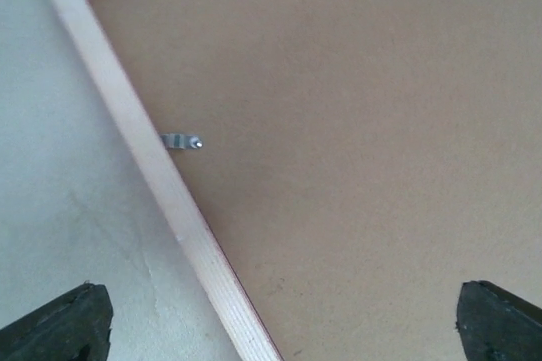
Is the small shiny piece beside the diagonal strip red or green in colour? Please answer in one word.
Silver

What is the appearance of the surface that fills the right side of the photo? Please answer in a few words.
A plain, flat brown surface

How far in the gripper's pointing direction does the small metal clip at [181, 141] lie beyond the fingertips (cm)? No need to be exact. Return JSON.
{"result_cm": 12}

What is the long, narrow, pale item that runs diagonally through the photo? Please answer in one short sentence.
It is a pale strip with a wood-like grain, resembling the edge of a frame.

